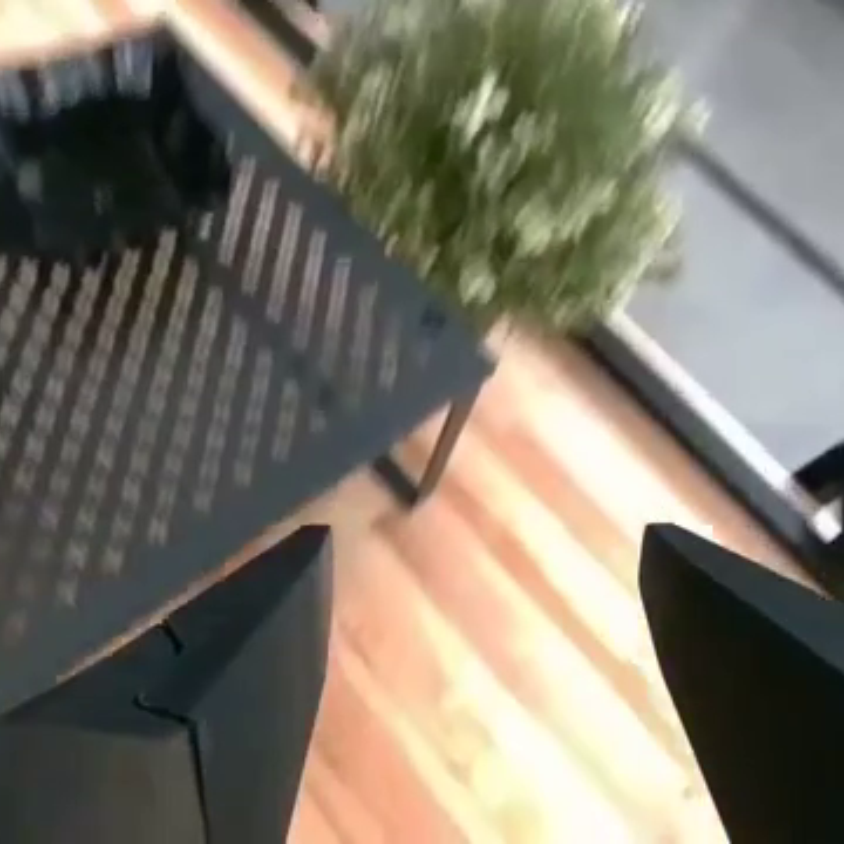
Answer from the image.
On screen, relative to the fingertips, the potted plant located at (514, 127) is higher.
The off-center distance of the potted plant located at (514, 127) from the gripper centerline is 2.5 cm to the right.
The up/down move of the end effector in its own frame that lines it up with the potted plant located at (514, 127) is 6.0 cm up.
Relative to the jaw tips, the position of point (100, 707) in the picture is lower.
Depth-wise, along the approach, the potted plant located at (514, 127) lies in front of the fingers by 23.6 cm.
